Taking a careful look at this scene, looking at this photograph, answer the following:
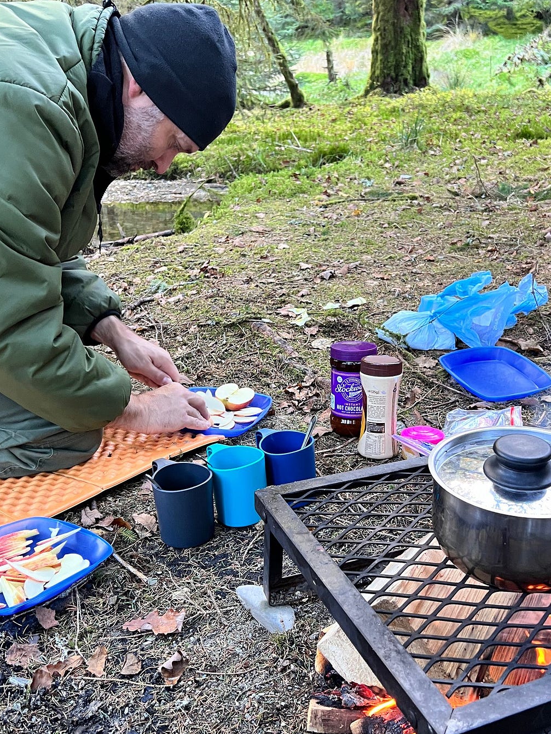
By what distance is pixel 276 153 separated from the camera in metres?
8.88

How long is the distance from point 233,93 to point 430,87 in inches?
431

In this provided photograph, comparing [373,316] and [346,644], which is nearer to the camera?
[346,644]

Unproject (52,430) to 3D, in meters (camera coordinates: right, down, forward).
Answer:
(-0.85, 0.25, 2.79)

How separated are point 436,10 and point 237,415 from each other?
20.9 meters

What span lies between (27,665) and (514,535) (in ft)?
4.71

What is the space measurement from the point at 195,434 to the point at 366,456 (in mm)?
749

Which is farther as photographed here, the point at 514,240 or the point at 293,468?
the point at 514,240

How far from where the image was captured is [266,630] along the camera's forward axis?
207cm

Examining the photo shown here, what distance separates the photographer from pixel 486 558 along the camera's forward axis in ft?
4.34

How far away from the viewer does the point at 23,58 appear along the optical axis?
2273 mm

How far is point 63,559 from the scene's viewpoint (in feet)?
7.35

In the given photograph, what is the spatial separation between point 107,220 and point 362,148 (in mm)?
3131

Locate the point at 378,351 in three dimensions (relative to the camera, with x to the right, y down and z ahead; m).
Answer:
(0.50, -0.07, 3.40)

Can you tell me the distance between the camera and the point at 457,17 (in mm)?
20087

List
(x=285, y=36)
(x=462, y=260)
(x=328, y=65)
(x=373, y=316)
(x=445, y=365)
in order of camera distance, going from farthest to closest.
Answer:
(x=285, y=36) > (x=328, y=65) > (x=462, y=260) > (x=373, y=316) > (x=445, y=365)

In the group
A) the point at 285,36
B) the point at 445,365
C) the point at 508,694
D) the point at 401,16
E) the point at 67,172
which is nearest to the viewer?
the point at 508,694

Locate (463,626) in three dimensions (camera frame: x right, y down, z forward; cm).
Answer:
(38, 53, 140)

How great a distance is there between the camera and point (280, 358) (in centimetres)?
388

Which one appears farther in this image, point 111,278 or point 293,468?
point 111,278

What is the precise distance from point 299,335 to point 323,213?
2701mm

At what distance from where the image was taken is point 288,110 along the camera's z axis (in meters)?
12.8

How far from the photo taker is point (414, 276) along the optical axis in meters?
4.80
